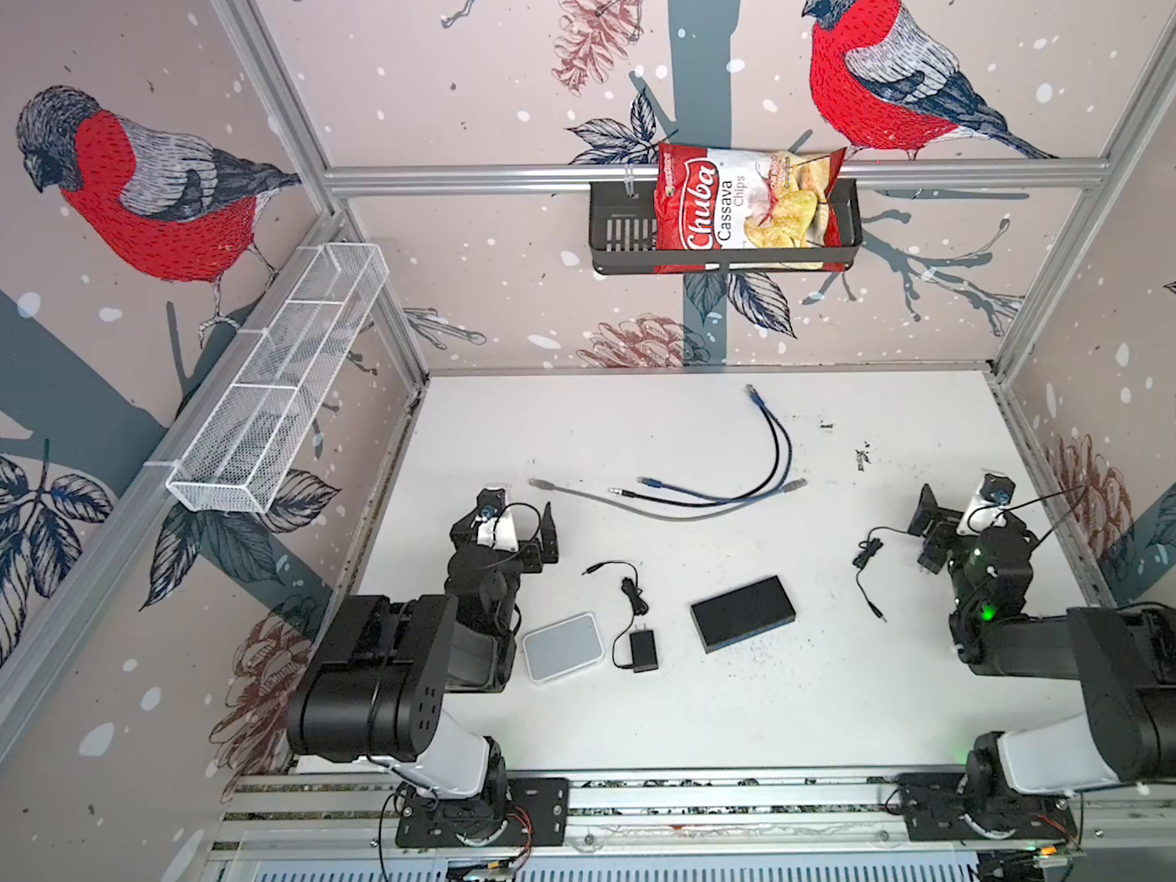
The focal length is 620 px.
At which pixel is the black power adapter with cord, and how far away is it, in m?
(642, 641), 0.866 m
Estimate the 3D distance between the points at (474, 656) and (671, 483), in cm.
49.3
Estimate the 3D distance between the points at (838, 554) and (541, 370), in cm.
70.4
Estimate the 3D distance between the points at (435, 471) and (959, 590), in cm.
85.5
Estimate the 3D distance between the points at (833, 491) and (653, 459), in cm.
32.1
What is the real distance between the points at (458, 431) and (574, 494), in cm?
27.3
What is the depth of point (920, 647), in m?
0.884
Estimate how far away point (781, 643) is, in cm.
88.4
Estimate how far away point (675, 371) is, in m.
1.295
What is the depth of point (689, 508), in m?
1.025
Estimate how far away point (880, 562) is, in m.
0.969
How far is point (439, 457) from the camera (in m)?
1.106
